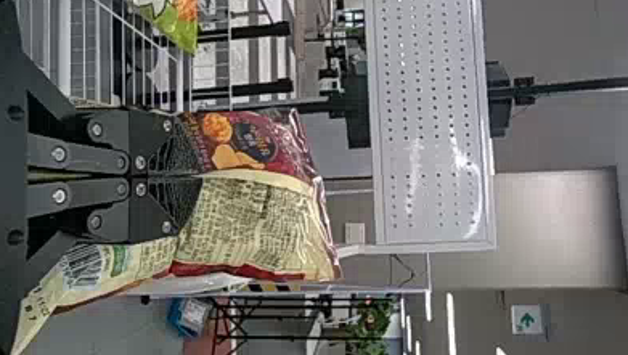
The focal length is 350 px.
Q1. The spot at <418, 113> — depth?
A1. I'd say 57.2 cm.

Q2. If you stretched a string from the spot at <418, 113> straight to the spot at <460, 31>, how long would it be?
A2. About 15.5 cm, straight-line.

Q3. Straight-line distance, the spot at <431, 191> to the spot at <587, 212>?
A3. About 211.7 cm apart.

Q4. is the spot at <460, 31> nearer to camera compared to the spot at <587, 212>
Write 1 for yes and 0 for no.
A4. 1

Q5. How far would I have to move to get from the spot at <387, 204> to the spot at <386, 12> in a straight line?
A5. Straight line: 32.6 cm.

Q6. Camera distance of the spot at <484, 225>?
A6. I'd say 54.5 cm.

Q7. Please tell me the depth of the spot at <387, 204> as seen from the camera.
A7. It's about 56.4 cm away.

